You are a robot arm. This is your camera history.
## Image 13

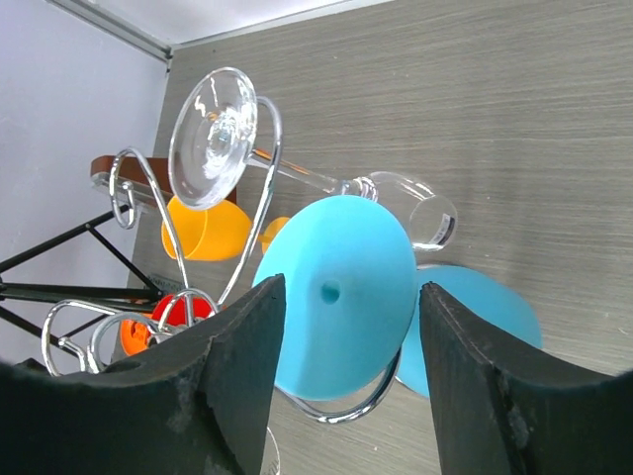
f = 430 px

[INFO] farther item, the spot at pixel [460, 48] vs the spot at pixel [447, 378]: spot at pixel [460, 48]
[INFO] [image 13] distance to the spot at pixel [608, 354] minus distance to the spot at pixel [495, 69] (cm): -10.9
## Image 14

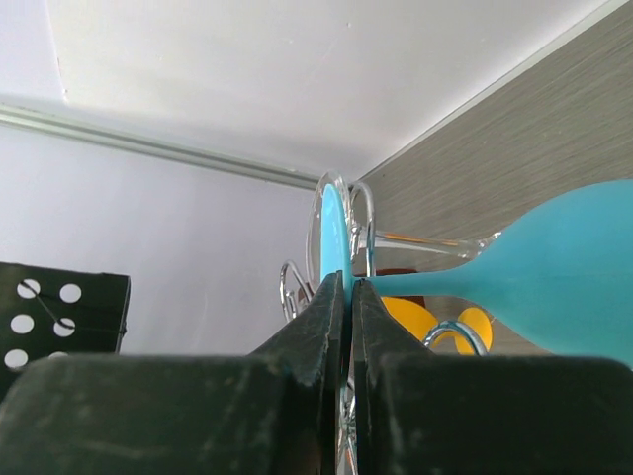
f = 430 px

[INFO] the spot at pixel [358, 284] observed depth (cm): 13.4
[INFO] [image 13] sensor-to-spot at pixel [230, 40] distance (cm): 78.8
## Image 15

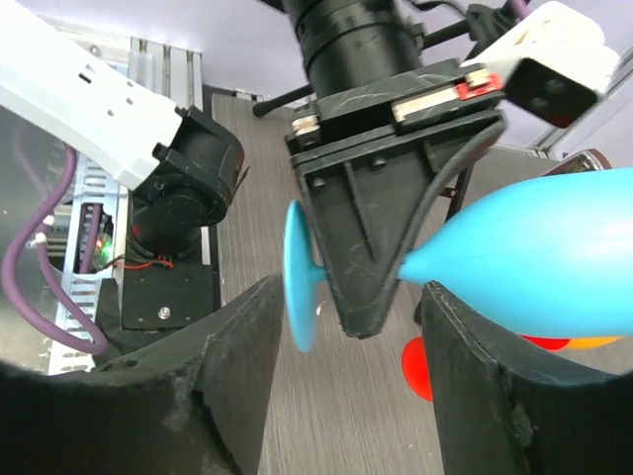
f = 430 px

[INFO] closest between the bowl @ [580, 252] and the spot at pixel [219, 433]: spot at pixel [219, 433]
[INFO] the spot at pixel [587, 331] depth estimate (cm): 17.4
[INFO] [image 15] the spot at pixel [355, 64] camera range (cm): 19.9
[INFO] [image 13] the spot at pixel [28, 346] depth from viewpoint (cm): 82.8
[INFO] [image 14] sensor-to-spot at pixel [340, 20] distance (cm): 55.1
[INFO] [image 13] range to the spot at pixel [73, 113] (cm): 82.8
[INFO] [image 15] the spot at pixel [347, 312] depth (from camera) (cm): 19.6
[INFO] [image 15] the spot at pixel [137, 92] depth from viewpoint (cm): 33.1
